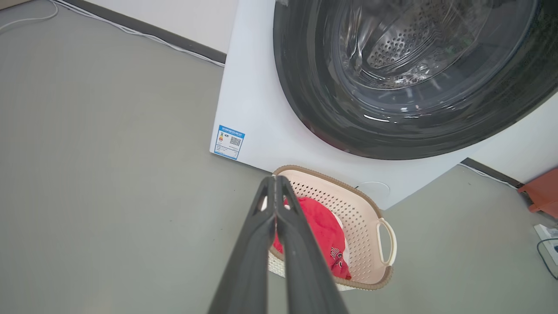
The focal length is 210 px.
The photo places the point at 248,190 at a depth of 0.680 m.
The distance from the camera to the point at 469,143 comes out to 0.469 m.
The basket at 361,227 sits 0.628 m from the camera.
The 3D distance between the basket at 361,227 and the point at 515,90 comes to 0.459 m.
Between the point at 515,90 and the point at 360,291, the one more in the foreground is the point at 515,90.
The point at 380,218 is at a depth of 0.584 m.
